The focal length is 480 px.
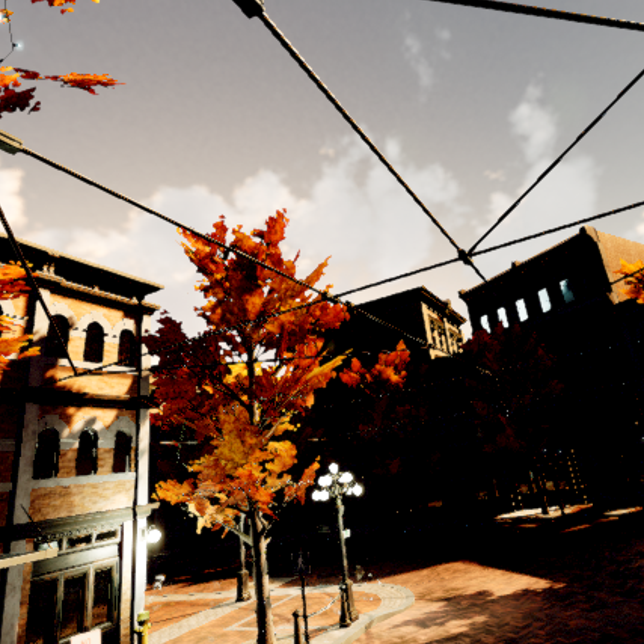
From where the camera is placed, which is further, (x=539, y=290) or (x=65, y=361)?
(x=539, y=290)

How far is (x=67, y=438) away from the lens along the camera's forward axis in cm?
1267

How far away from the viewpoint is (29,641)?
11385 millimetres

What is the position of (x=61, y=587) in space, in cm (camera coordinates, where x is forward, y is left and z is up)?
(1197, 569, -587)

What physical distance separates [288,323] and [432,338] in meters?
24.4

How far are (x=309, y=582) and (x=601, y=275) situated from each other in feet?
68.2

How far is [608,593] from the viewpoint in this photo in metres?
11.2

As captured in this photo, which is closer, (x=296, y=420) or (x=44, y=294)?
(x=44, y=294)

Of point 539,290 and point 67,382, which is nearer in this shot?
point 67,382

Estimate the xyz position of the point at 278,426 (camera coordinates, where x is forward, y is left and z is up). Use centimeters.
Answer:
(1376, 111, -283)

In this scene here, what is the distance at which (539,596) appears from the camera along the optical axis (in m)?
12.0

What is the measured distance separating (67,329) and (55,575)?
566 cm

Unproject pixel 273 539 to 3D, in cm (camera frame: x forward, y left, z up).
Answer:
(3419, 300, -1455)

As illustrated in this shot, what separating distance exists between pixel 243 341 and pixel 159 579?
742 inches

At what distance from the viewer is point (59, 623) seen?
11823 millimetres

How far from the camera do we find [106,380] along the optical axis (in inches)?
547

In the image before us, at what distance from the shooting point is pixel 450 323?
39751 mm

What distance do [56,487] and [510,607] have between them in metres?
11.0

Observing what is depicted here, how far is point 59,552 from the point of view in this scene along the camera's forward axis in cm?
1210

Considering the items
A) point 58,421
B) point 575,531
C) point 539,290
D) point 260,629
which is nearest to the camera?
point 260,629

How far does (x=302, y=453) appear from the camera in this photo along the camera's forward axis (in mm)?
32498

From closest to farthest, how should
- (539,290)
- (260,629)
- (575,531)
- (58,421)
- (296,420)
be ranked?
(260,629)
(58,421)
(575,531)
(539,290)
(296,420)

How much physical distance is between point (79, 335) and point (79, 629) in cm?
682
